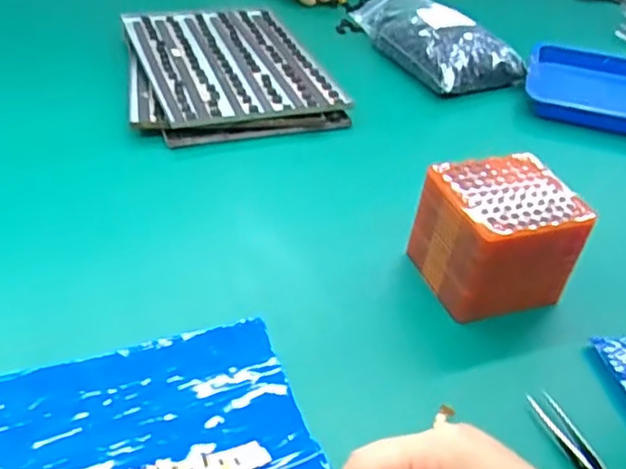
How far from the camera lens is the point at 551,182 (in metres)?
0.464

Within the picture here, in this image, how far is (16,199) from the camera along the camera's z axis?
1.731ft

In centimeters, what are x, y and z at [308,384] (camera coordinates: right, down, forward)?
(-0.3, 9.2, 40.5)

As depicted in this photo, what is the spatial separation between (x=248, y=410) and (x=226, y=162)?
0.855ft

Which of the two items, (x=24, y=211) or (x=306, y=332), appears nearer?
(x=306, y=332)

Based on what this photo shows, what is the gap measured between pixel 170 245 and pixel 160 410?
0.140 m

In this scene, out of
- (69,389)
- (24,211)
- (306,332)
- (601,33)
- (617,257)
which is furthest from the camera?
(601,33)

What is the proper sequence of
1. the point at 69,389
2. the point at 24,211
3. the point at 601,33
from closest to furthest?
the point at 69,389, the point at 24,211, the point at 601,33

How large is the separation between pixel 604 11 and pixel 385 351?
72.9 centimetres

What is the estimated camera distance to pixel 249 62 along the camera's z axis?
695 mm

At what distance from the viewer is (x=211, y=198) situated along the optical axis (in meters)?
0.535

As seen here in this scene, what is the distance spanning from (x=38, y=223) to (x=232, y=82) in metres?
0.243

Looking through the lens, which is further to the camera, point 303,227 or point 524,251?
point 303,227

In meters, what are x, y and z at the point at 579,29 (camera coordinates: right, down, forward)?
(0.392, -0.302, 0.968)

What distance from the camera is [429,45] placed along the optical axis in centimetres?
70.9

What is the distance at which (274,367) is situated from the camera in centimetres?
41.2

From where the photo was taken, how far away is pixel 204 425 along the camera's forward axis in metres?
0.378

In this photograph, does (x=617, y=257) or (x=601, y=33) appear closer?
(x=617, y=257)

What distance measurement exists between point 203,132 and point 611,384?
391 mm

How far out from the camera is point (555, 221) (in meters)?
0.427

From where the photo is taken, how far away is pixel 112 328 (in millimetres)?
425

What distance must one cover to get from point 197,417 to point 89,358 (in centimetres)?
8.0

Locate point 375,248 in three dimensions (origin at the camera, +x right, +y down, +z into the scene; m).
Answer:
(0.049, 0.011, 0.521)
